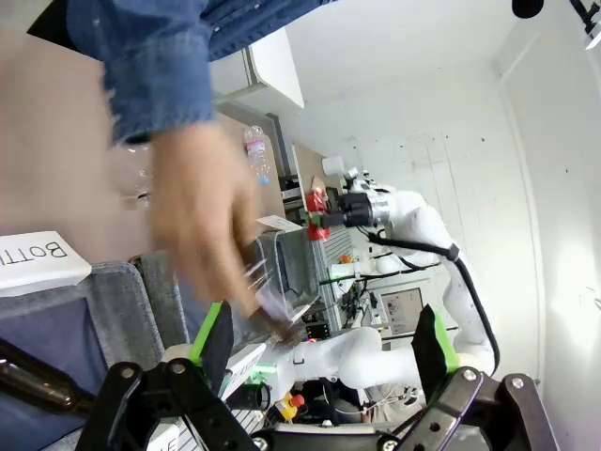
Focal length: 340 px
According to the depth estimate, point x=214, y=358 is 0.12 meters from the camera.
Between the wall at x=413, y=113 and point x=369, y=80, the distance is 0.49 meters.
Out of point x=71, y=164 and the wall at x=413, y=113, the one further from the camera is the wall at x=413, y=113.
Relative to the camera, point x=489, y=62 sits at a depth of 2.50 meters.
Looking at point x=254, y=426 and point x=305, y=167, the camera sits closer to point x=254, y=426.
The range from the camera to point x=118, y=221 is 0.48 meters.
